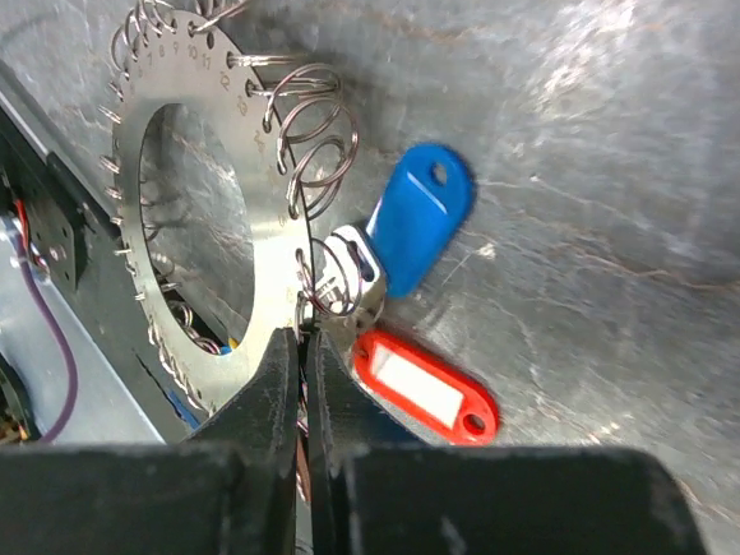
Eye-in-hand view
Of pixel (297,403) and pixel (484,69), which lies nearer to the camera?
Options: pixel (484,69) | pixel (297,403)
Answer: pixel (297,403)
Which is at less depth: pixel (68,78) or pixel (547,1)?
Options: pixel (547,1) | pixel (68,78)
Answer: pixel (547,1)
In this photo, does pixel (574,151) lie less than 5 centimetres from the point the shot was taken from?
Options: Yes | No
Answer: No
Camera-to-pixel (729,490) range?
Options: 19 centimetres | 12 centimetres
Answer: 12 centimetres
